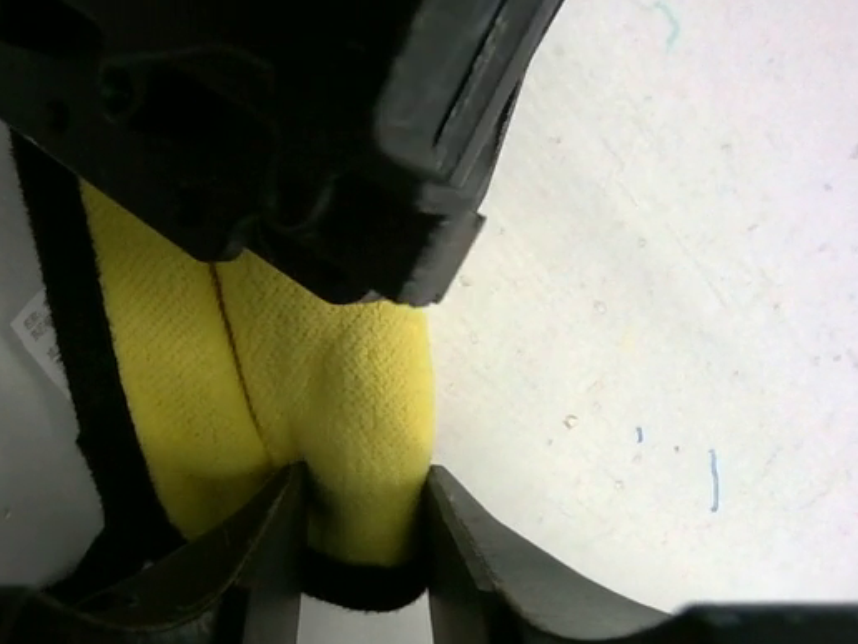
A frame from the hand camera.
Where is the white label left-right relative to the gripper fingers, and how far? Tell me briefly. My estimate is 68 millimetres left.
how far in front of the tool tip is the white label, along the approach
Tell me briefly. 16 millimetres along the approach axis.
